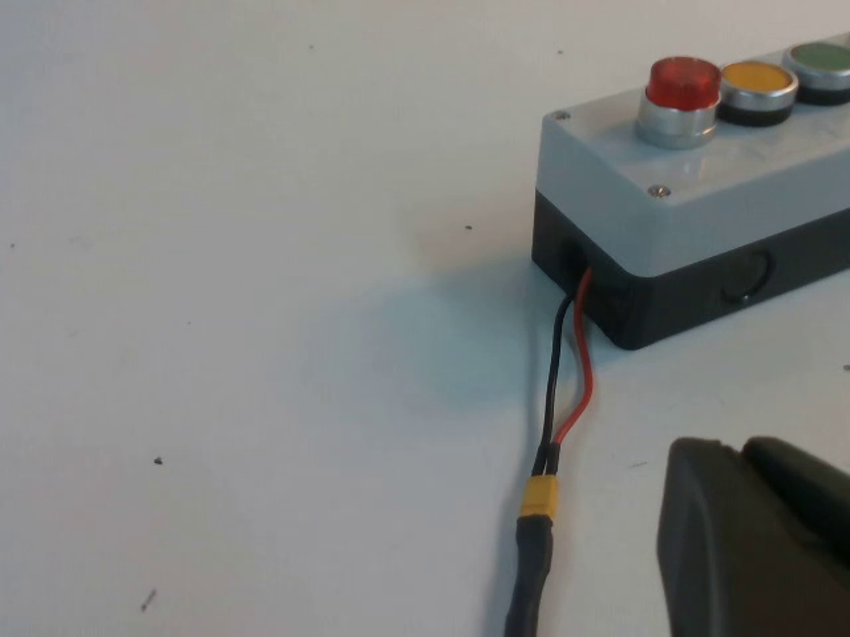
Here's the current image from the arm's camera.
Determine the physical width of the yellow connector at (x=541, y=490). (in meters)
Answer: 0.010 meters
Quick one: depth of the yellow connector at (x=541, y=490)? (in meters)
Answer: 0.251 meters
